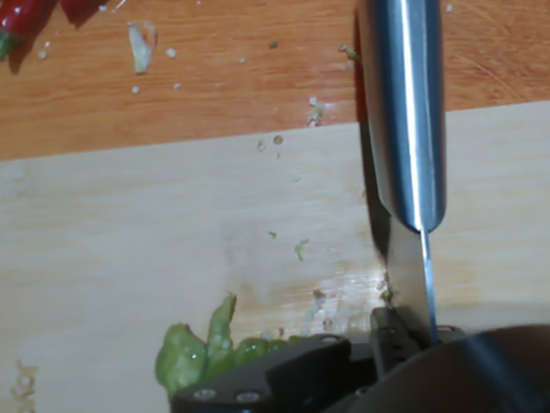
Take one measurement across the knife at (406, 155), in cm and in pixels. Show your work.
True size ≈ 2.0 cm
Endpoints: (374, 156), (445, 154)
Apparent size = √((445 − 374)² + (156 − 154)²) = 71 px
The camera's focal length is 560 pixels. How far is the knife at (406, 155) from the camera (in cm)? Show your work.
Depth = focal length × true size ÷ apparent size = 560 × 2.0 ÷ 71 = 15.8 cm
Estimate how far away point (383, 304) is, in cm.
22.4
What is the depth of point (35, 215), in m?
0.24
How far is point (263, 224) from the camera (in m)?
0.23
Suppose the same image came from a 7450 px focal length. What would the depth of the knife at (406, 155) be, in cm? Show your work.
Depth = focal length × true size ÷ apparent size = 7450 × 2.0 ÷ 71 = 209.9 cm
